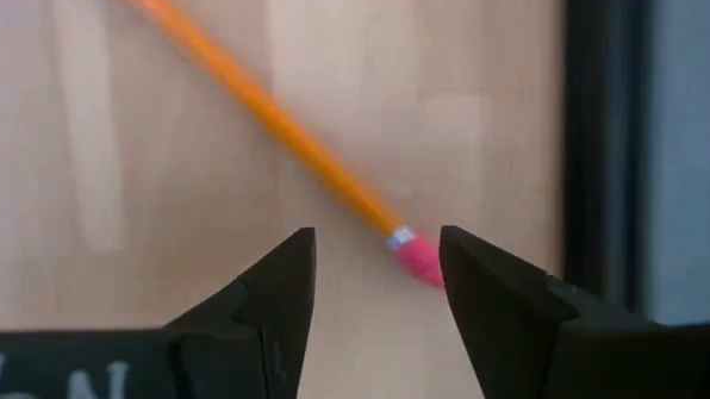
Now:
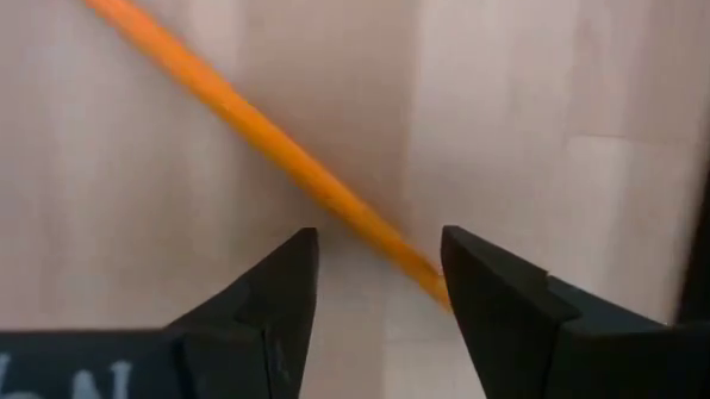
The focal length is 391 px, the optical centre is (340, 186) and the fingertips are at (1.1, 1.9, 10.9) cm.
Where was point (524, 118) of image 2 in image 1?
[383, 83]
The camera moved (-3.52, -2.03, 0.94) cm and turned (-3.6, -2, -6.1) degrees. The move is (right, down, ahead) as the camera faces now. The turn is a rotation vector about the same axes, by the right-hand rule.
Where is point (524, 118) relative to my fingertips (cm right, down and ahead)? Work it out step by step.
Same point in image 1: (383, 83)
Lens distortion: small
Without the rotation = (383, 83) rotated by (3.6, 2, 6.1) degrees = (410, 62)
Parallax in x = 410 − 524 = -114 px
Pixels from centre = 410 − 340 = 70 px
Depth = (focal length × move right − pixels from centre × move ahead) ÷ parallax = (391 × (-3.52) − 70 × 0.94) ÷ (-114) = (-1376.32 − 65.8) ÷ (-114) = -1442.12 ÷ (-114) = 12.7 cm
Right of the camera = (x − centre x) × depth ÷ focal length = (524 − 340) × 12.7 ÷ 391 = 6.0 cm
Down from the camera = (y − centre y) × depth ÷ focal length = (118 − 186) × 12.7 ÷ 391 = -2.2 cm
From the fingertips = (right, down, depth) − fingertips = (6.0, -2.2, 12.7) − (1.1, 1.9, 10.9) = (4.9, -4.1, 1.8) cm
Between the fingers? no
